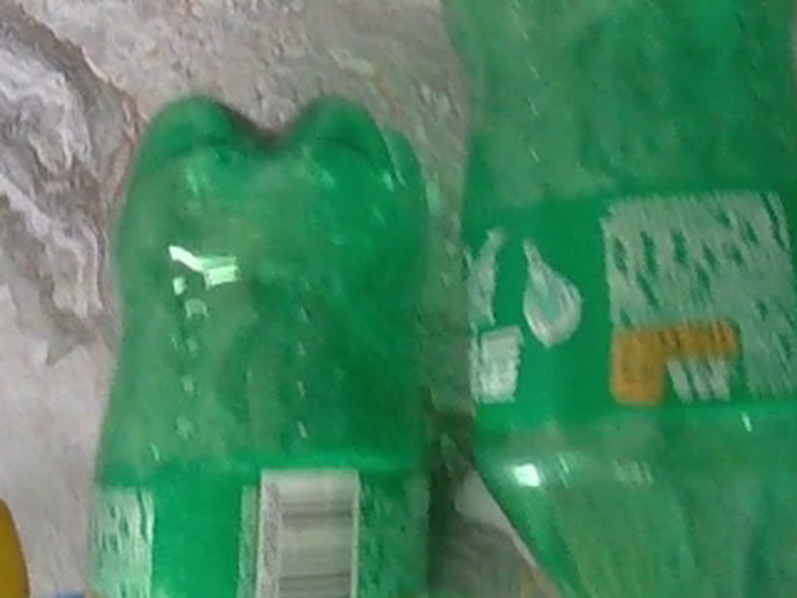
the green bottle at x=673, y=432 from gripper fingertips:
1.7 inches
